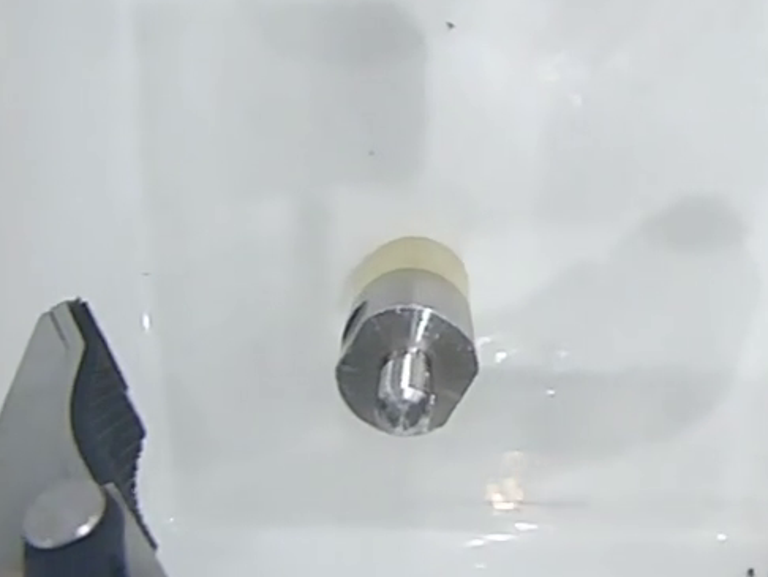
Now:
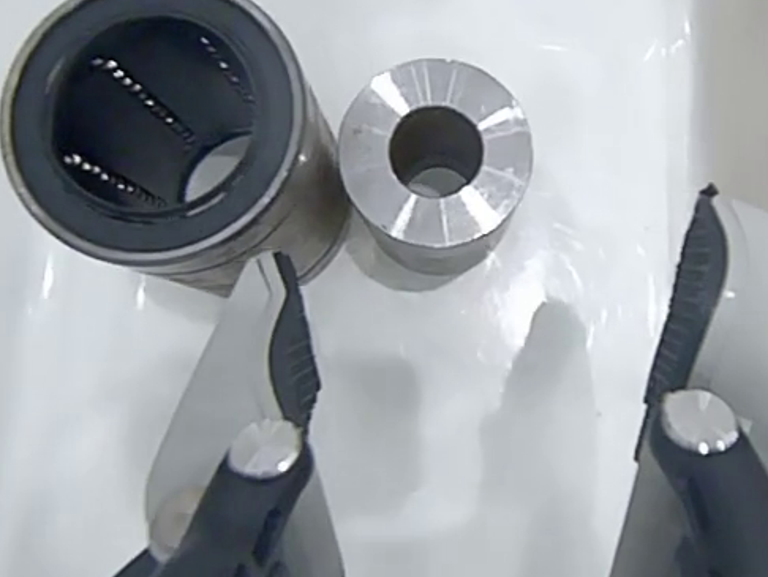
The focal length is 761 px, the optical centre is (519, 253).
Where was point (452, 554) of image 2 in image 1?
[634, 135]
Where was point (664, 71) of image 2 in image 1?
out of view
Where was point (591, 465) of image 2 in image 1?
out of view
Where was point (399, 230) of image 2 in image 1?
out of view
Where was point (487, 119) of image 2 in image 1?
out of view
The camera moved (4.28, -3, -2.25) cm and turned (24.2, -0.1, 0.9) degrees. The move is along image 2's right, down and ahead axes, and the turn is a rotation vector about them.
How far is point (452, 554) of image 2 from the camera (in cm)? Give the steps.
Match in image 1: (634, 135)
Lens distortion: small
Without the rotation = (634, 135) rotated by (-24.2, 0.1, -0.9) degrees = (639, 461)
Shift in x = 639 − 452 = 187 px
Pixels from centre = 639 − 519 = 120 px
Depth = (focal length × move right − pixels from centre × move ahead) ÷ shift = (761 × 4.28 − 120 × (-2.25)) ÷ 187 = (3257.08 − (-270)) ÷ 187 = 3527.08 ÷ 187 = 18.9 cm
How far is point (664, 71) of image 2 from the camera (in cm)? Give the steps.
Match in image 1: out of view, so can't triangulate
Estimated depth ≈ 20.9 cm
